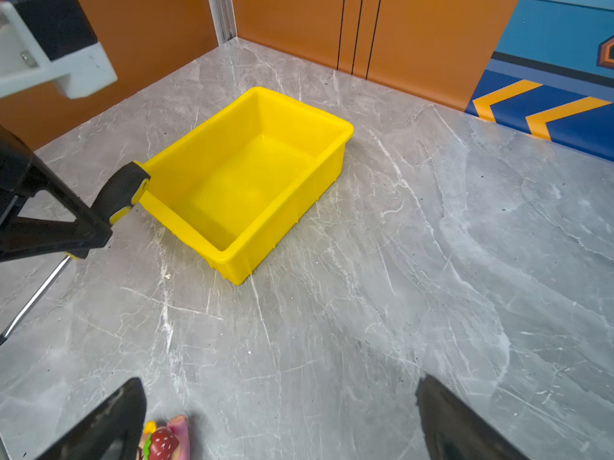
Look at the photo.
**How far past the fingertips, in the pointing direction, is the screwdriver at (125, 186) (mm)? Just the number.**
158

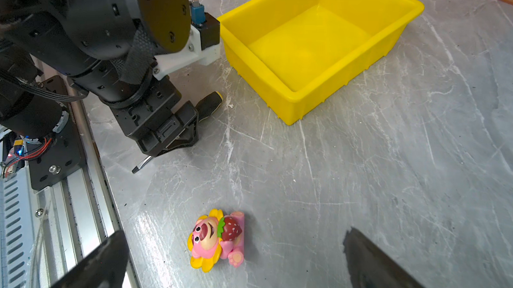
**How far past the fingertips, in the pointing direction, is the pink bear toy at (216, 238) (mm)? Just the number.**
82

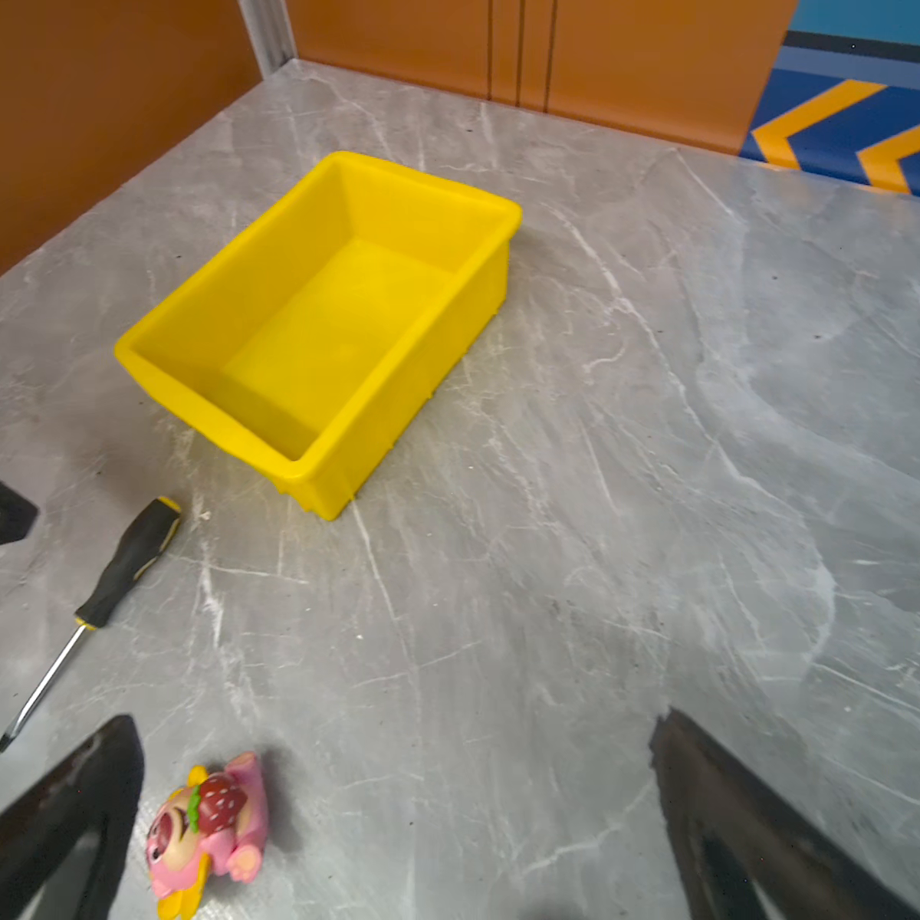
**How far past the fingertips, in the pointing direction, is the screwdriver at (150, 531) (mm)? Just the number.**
210

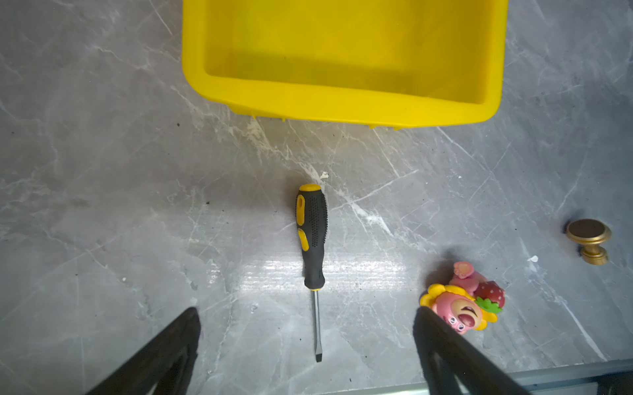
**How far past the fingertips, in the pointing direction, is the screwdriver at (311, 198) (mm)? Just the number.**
91

